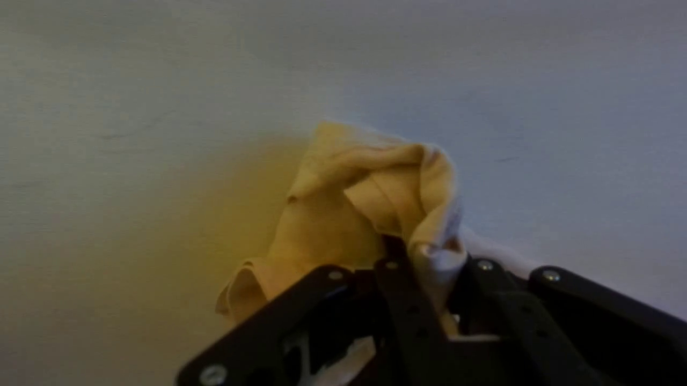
Not the pixel distance, the real one: how far is the spot at (48, 339) from the spot at (638, 255)? Give it in cm.

Roughly 39.8 centimeters.

Checking: how far is the spot at (170, 102) from my camera right now? Give it in cm.

Roughly 18.0 centimeters.

The spot at (48, 339) — depth? Give it in cm.

Roughly 23.4 centimeters.

